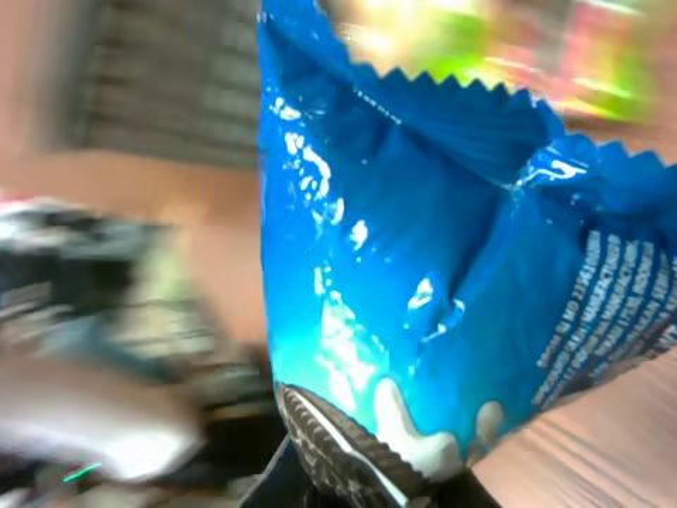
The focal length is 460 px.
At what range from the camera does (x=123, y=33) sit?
18.19 inches

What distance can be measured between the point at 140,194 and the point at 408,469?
0.906 metres

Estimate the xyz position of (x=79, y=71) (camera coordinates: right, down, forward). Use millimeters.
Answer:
(-260, -185, 475)

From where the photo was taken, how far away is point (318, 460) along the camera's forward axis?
0.220ft

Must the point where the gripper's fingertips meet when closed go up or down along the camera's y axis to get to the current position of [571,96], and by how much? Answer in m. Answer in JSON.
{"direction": "up", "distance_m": 0.155}

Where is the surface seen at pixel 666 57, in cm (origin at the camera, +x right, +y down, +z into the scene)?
(22.1, -13.3, 29.1)

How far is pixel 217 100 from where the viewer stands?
528 millimetres

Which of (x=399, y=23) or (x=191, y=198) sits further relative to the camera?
(x=191, y=198)

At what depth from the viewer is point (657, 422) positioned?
268 mm

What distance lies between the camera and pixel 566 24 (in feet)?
1.152

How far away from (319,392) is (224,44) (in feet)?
1.682

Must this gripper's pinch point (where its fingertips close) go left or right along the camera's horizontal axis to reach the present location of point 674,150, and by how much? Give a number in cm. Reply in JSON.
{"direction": "right", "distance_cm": 21.1}

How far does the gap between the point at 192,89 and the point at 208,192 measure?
385 mm

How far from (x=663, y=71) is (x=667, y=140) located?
49 mm

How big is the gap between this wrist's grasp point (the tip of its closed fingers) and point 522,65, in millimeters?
375

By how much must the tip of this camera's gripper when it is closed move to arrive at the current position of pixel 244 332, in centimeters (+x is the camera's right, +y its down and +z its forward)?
(-14.4, 8.2, 59.5)

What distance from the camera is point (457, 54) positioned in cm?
39.8

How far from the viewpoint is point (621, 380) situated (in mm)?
287

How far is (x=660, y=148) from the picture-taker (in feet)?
0.938

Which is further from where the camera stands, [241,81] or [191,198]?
[191,198]

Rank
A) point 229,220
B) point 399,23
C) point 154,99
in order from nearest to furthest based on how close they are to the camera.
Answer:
point 399,23
point 154,99
point 229,220

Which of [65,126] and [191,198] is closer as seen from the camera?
[65,126]

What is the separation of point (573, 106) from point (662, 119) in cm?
6.3

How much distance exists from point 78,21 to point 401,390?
1.741 feet

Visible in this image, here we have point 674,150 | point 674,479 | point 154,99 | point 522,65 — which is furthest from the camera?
point 154,99

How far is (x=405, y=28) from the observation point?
0.425 m

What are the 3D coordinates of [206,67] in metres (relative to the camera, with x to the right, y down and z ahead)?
(-0.142, -0.202, 0.503)
